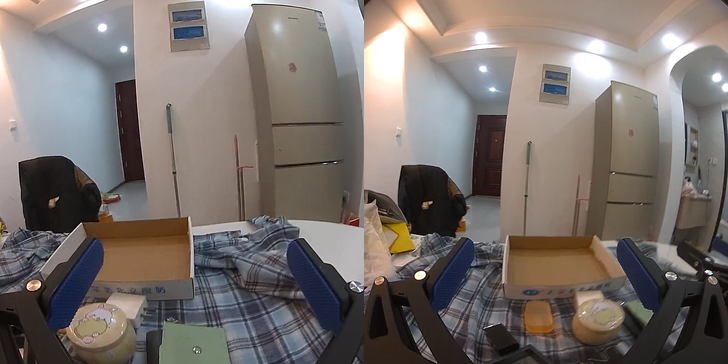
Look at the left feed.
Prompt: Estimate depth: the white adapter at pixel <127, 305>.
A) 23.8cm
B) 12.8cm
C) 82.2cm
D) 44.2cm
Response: A

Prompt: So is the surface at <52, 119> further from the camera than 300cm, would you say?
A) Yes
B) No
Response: B

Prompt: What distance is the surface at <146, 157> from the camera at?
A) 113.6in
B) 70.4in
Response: B

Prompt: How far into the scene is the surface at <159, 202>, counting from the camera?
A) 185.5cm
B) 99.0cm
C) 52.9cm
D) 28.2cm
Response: A

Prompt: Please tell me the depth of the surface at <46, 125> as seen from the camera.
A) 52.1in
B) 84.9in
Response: B

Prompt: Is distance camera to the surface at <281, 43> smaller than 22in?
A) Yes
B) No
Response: B

